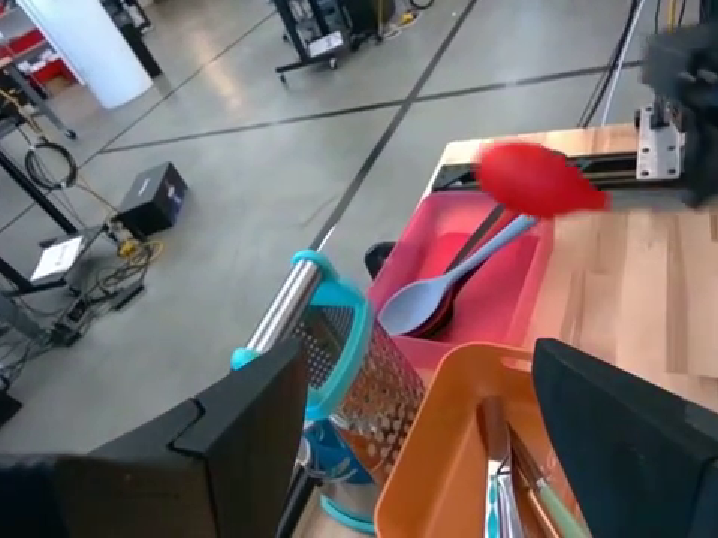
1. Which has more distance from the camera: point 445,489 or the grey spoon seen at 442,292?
grey spoon seen at 442,292
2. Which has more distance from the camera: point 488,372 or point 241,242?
point 241,242
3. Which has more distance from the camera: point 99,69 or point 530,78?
point 99,69
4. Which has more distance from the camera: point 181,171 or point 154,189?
point 181,171
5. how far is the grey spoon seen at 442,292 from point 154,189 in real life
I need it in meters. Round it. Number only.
3.0
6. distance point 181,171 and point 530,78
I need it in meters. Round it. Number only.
2.6
